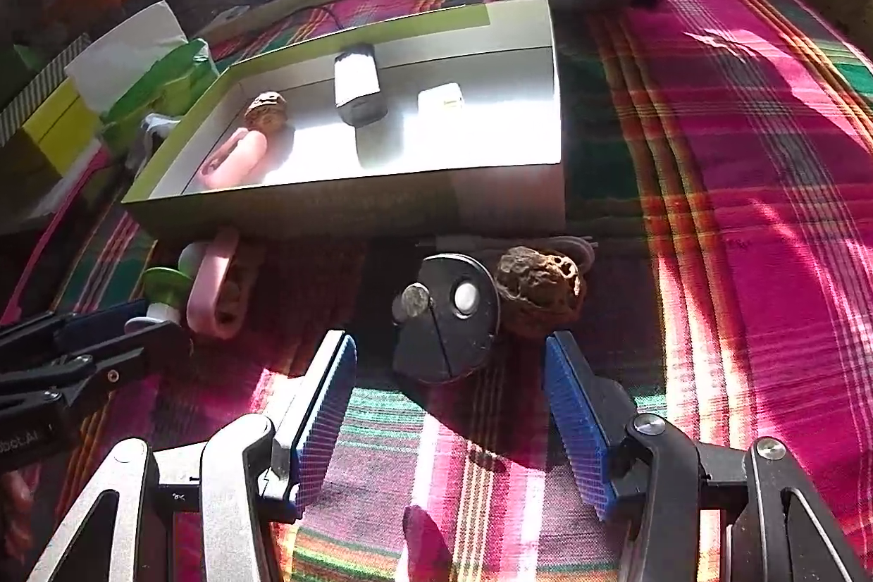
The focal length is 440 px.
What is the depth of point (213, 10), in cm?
62.6
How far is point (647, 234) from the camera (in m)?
0.150
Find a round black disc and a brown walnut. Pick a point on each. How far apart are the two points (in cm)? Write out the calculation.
Round black disc: at (449, 316), depth ≈ 12.9 cm
Brown walnut: at (540, 288), depth ≈ 12.1 cm
Offset across the image ≈ 2.8 cm
Depth offset = 12.9 − 12.1 = 0.8 cm
Total distance = √(offset across the image² + depth offset²) = √(2.8² + 0.8²) = 2.9 cm
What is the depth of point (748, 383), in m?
0.105
